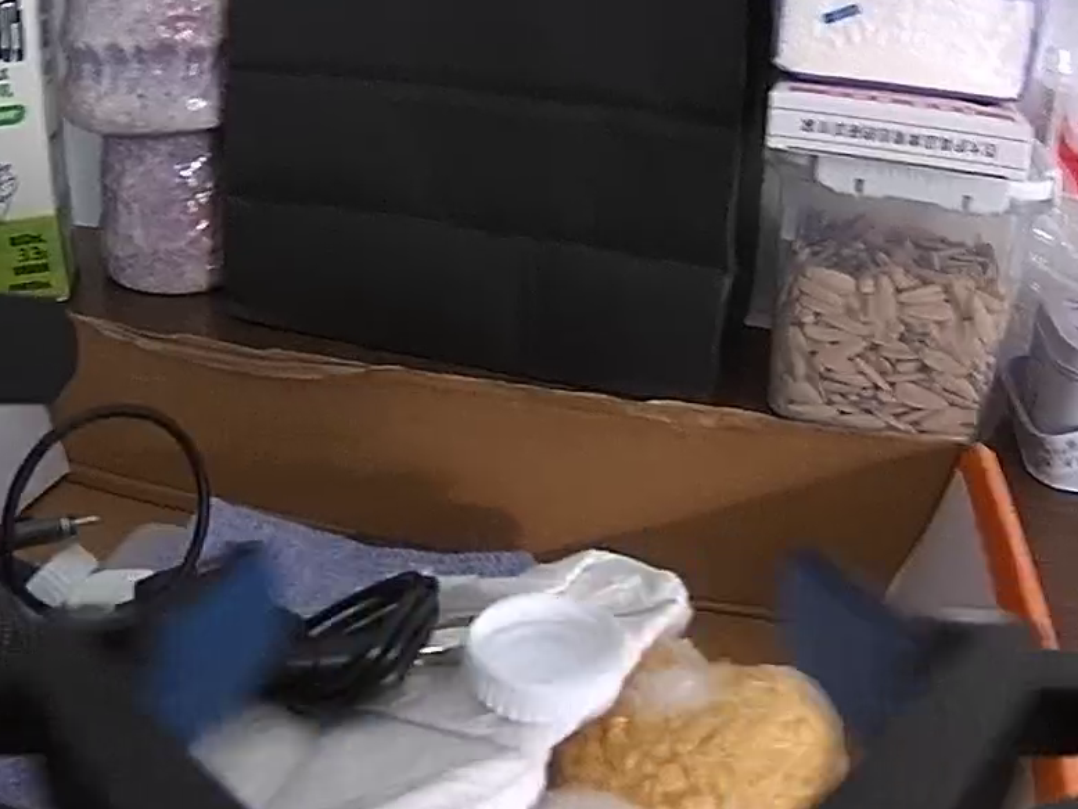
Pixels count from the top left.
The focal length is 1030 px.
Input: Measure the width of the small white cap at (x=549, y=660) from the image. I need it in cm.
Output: ~3.0 cm
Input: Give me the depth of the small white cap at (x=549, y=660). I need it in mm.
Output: ~186 mm
